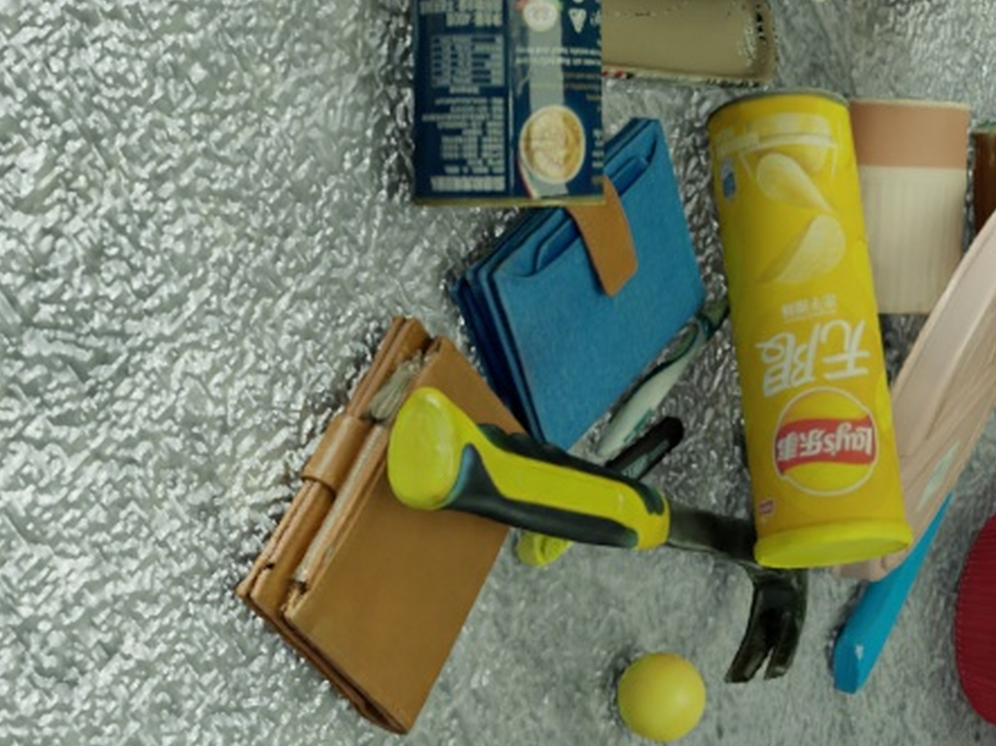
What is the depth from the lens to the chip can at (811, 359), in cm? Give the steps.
Edge pixels: (781, 91), (838, 568)
Real span across the line of sight ≈ 22.1 cm
Span in pixels = √((838 - 781)² + (568 - 91)²) = 480 px
Focal length ≈ 2070 px
Distance from the camera = focal length · real span / span in pixels = 2070 · 22.1 / 480 = 95.3 cm
